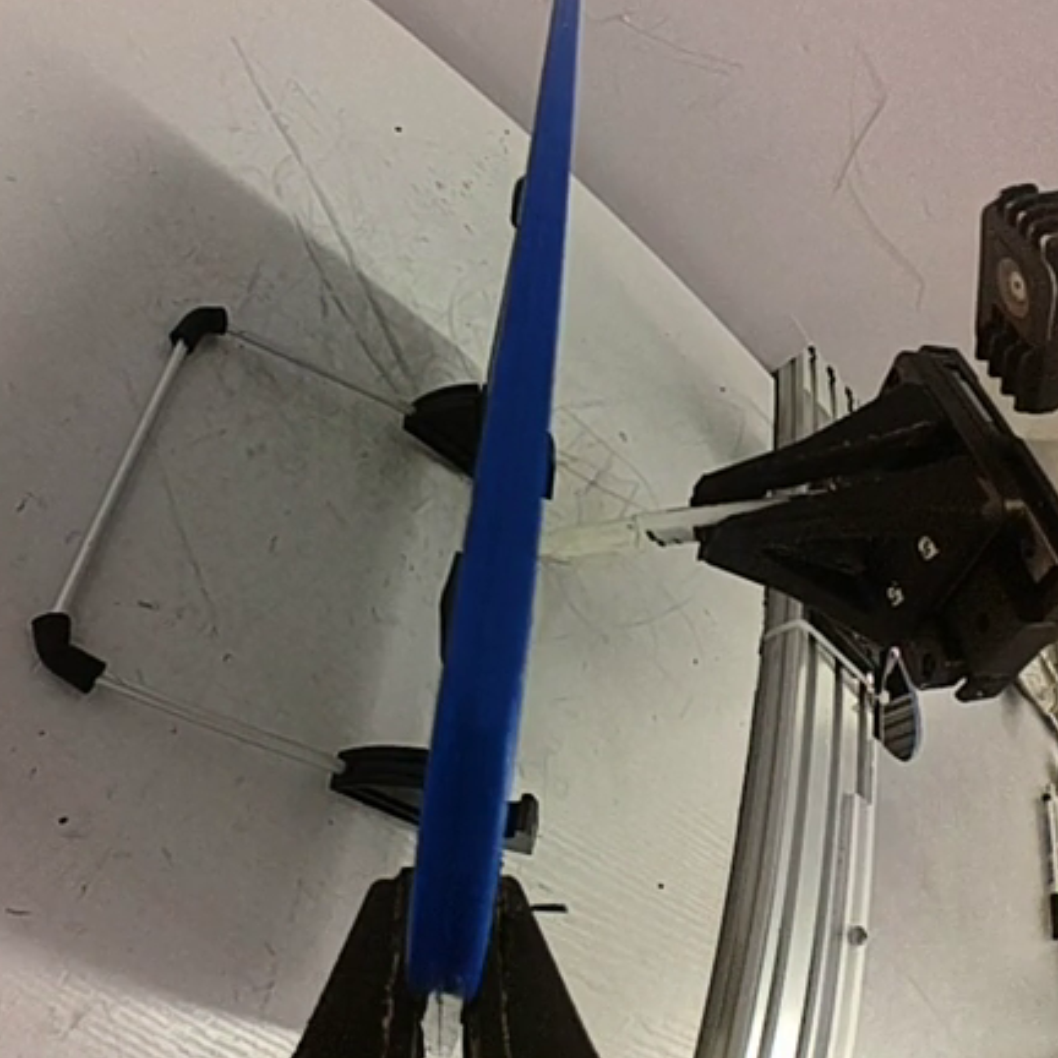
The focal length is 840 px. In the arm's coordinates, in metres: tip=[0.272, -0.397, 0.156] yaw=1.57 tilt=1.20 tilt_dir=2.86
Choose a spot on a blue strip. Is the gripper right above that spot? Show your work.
Blue strip: at (459, 829)
Spot straight below the gripper: (128, 952)
Offset right in the image ≈ -0.025 m, after correcting for the viewing angle (in raw pixels, the point is right of the landing spot)
Offset up in the image ≈ -0.001 m
Image right, in the arm's axes = (cos(yaw), sin(yaw)) = (cos(1.57), sin(1.57)) = (0.001, 1.000)
Image up, in the arm's axes = (-sin(yaw), cos(yaw)) = (-1.000, 0.001)
Move = offset right × image right + offset up × image up = -0.025 × (0.001, 1.000) + (-0.001) × (-1.000, 0.001) = (0.001, -0.025) m
Goal = tip + move = (0.272, -0.397) + (0.001, -0.025) = (0.273, -0.422) m
Length of the move = √(0.001² + (-0.025)²) = 0.025 m
Lined up (within 0.02 m)? 0.025 ≥ 0.02, so no
